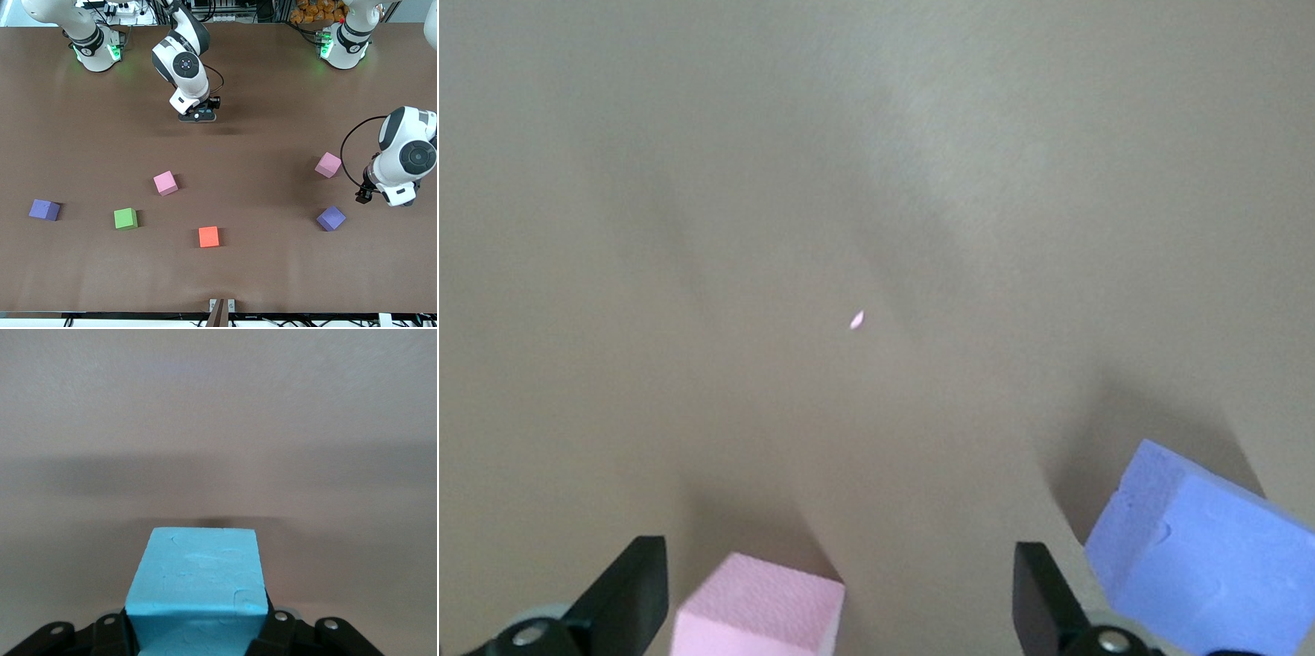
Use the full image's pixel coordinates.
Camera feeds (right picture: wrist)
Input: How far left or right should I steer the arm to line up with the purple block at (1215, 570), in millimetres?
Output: From here, 130 mm to the right.
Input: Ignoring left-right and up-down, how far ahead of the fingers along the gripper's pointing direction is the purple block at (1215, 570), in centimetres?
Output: It's 4.3 cm.
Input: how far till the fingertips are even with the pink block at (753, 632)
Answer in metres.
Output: 0.068 m.
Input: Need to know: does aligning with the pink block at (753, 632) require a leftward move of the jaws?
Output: yep
